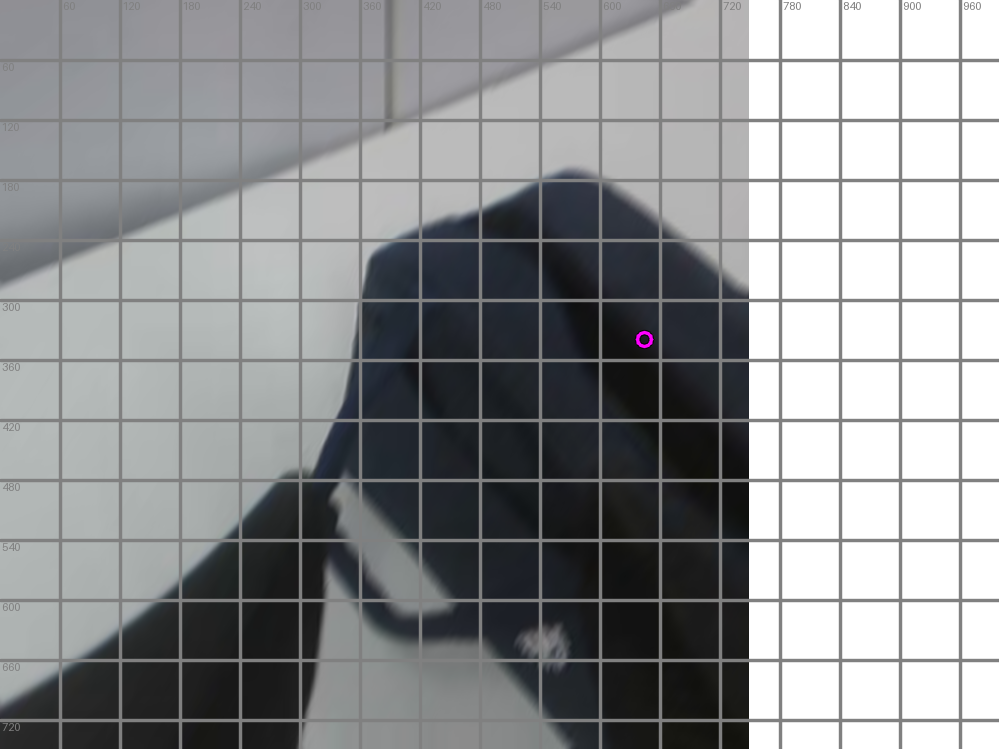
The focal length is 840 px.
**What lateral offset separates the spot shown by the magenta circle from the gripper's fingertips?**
Estimate: 7.9 cm to the right.

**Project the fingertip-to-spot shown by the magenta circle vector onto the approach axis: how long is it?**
That'd be 21.1 cm.

